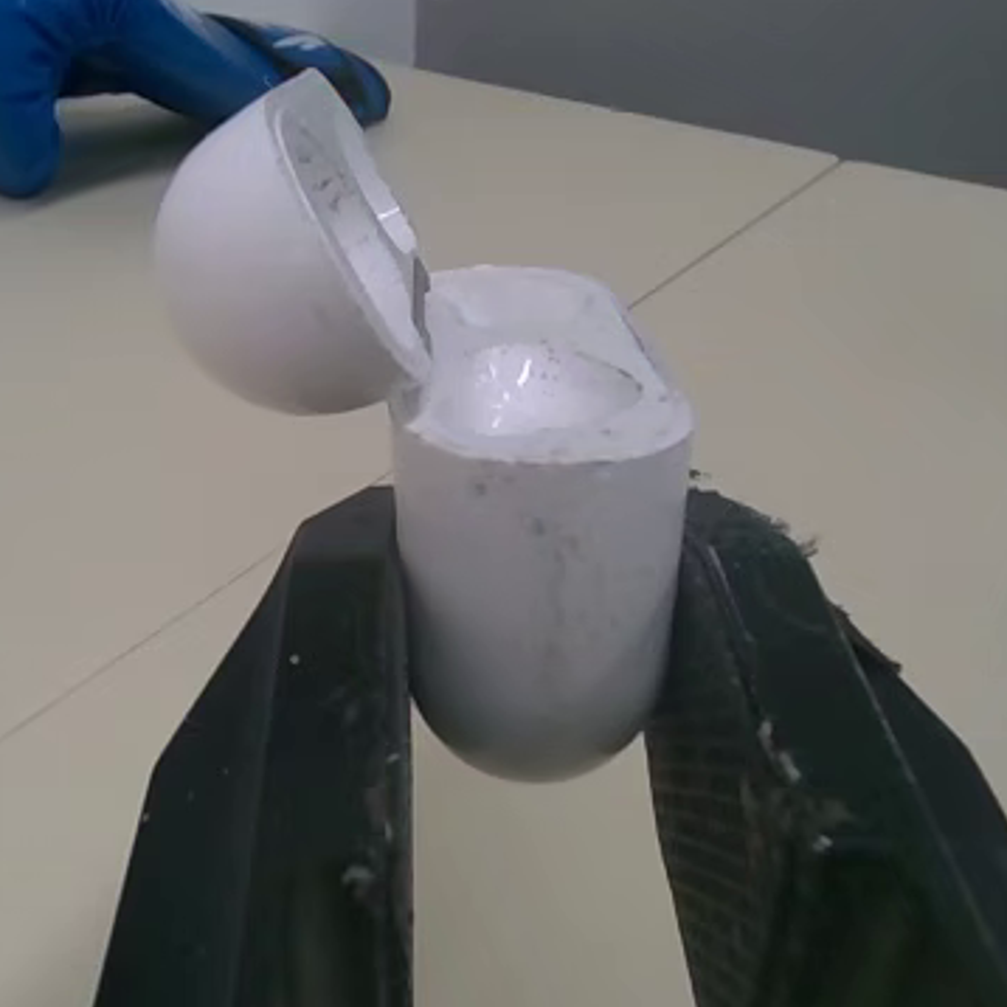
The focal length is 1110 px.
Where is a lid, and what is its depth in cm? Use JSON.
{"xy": [291, 274], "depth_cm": 7.2}
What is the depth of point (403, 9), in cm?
94.7
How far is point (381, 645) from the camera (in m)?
0.069
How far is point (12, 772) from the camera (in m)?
0.226
